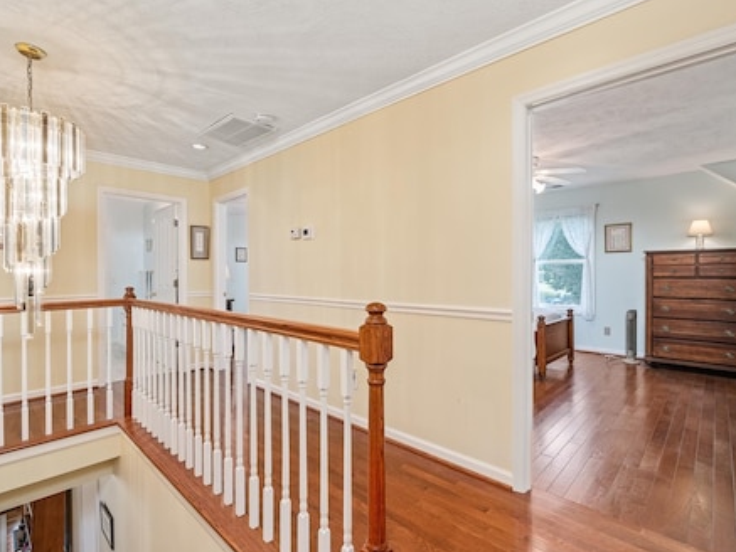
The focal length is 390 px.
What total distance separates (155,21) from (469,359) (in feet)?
8.20

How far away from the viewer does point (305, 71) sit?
2.59m

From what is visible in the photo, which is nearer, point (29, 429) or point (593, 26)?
point (593, 26)

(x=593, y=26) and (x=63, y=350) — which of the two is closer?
(x=593, y=26)

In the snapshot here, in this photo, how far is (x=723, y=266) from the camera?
4.26 meters

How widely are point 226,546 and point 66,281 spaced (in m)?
3.52

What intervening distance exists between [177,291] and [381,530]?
435 centimetres

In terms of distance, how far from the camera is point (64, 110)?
3180 mm

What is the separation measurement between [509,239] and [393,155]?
3.63 ft

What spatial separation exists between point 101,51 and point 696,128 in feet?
15.4

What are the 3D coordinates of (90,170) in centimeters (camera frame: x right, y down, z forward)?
(-286, -109, 422)

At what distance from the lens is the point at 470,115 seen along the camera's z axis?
93.1 inches

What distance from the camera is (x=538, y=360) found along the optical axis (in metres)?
4.31

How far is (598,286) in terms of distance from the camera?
5.87m

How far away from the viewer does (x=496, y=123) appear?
224 cm

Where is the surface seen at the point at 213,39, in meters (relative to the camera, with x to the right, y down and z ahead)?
(-0.85, -1.31, 2.23)

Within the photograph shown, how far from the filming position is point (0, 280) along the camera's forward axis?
375cm

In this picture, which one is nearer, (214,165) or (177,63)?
(177,63)

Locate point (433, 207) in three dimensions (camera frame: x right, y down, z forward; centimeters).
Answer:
(44, -45, 256)

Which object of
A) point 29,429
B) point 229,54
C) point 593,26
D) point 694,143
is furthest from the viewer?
point 694,143

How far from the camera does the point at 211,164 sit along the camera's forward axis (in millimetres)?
4674

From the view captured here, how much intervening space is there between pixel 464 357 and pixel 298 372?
120 cm

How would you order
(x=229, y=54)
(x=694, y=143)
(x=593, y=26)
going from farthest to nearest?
(x=694, y=143), (x=229, y=54), (x=593, y=26)
